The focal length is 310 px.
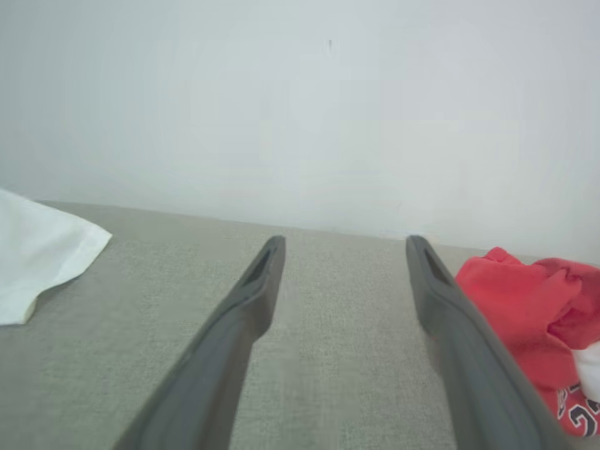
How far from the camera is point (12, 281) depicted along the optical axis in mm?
244

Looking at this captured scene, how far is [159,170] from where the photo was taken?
0.539 metres

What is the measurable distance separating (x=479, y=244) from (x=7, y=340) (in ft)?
2.335

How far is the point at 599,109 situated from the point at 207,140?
73.2 centimetres

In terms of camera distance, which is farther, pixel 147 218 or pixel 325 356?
pixel 147 218

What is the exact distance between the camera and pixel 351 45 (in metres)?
0.472

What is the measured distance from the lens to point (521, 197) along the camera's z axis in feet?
1.882

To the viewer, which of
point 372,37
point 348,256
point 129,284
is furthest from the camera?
point 372,37

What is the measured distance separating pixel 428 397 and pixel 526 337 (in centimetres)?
8.1

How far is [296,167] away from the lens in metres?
0.543

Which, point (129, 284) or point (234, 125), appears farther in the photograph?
point (234, 125)

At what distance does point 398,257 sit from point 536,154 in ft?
1.368

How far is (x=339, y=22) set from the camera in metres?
0.461

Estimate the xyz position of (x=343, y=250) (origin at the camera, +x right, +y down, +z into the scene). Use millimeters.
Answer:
(56, 33, 378)

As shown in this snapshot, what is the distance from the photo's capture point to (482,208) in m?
0.583

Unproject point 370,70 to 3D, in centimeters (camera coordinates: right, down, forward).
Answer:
(11.6, -25.0, 48.6)

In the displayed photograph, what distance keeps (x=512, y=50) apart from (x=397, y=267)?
44.4 centimetres

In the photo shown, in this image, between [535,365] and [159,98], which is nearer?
[535,365]

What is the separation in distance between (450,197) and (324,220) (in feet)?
0.843

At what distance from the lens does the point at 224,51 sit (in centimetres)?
47.5

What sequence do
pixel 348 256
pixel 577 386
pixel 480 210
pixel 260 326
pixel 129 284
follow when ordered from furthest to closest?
pixel 480 210, pixel 348 256, pixel 129 284, pixel 577 386, pixel 260 326

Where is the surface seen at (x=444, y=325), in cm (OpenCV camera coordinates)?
(3.6, 2.5, 7.0)

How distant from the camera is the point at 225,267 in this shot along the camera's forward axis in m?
0.311
